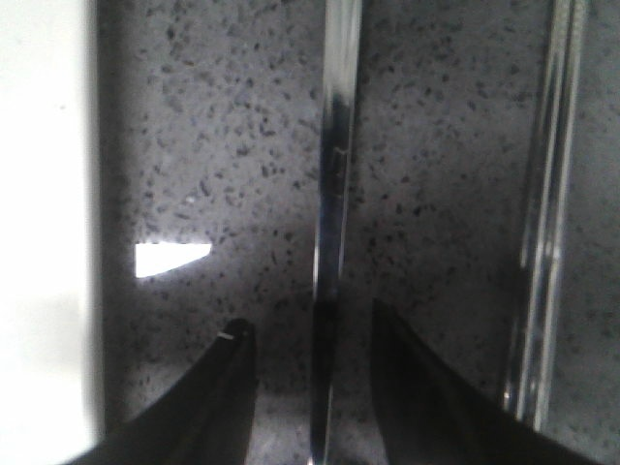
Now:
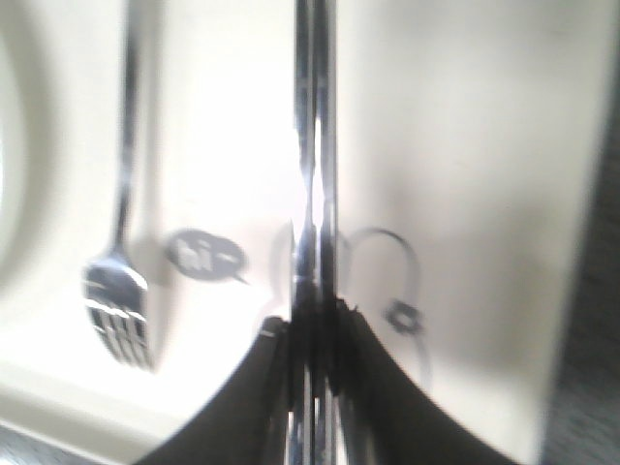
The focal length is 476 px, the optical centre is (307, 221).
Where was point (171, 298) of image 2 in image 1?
out of view
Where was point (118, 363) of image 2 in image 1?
out of view
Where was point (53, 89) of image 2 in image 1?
out of view
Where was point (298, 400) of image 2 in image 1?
moved
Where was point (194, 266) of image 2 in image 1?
out of view
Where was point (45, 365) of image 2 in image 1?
out of view
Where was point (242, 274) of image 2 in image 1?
out of view
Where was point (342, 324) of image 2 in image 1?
on the gripper
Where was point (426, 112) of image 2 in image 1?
out of view
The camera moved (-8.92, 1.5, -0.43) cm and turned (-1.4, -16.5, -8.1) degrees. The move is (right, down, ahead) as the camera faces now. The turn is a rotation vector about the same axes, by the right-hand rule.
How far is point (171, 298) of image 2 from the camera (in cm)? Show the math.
Same point in image 1: out of view, so can't triangulate
Depth by eye ~ 17.9 cm
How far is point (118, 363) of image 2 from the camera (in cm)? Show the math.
Same point in image 1: out of view, so can't triangulate
Depth by eye ~ 19.1 cm
